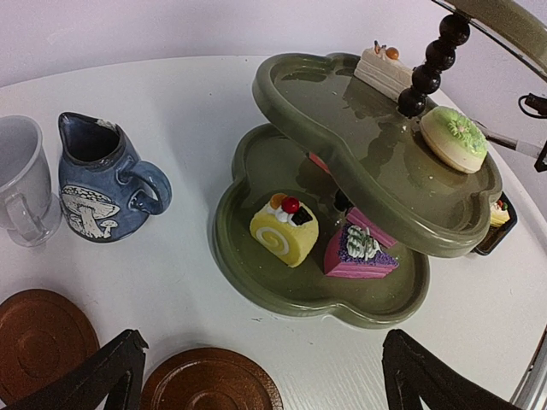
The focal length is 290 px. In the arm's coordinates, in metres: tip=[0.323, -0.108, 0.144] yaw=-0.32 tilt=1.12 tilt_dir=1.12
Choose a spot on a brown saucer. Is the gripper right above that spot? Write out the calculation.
Brown saucer: at (209, 377)
Going straight down, the gripper lands at: (219, 373)
Offset right in the image ≈ -0.007 m
Offset up in the image ≈ -0.004 m
Image right, in the arm's axes = (cos(yaw), sin(yaw)) = (cos(-0.32), sin(-0.32)) = (0.949, -0.315)
Image up, in the arm's axes = (-sin(yaw), cos(yaw)) = (0.315, 0.949)
Move = offset right × image right + offset up × image up = -0.007 × (0.949, -0.315) + (-0.004) × (0.315, 0.949) = (-0.008, -0.002) m
New position = tip + move = (0.323, -0.108) + (-0.008, -0.002) = (0.315, -0.110) m
Length of the move = √((-0.008)² + (-0.002)²) = 0.008 m
Lined up (within 0.02 m)? 0.008 < 0.02, so yes
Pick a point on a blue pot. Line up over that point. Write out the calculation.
Blue pot: at (108, 188)
Going straight down, the gripper lands at: (219, 373)
Offset right in the image ≈ -0.104 m
Offset up in the image ≈ 0.117 m
Image right, in the arm's axes = (cos(yaw), sin(yaw)) = (cos(-0.32), sin(-0.32)) = (0.949, -0.315)
Image up, in the arm's axes = (-sin(yaw), cos(yaw)) = (0.315, 0.949)
Move = offset right × image right + offset up × image up = -0.104 × (0.949, -0.315) + 0.117 × (0.315, 0.949) = (-0.062, 0.144) m
New position = tip + move = (0.323, -0.108) + (-0.062, 0.144) = (0.261, 0.036) m
Length of the move = √((-0.062)² + 0.144²) = 0.157 m
Lined up already (within 0.02 m)? 0.157 ≥ 0.02, so no
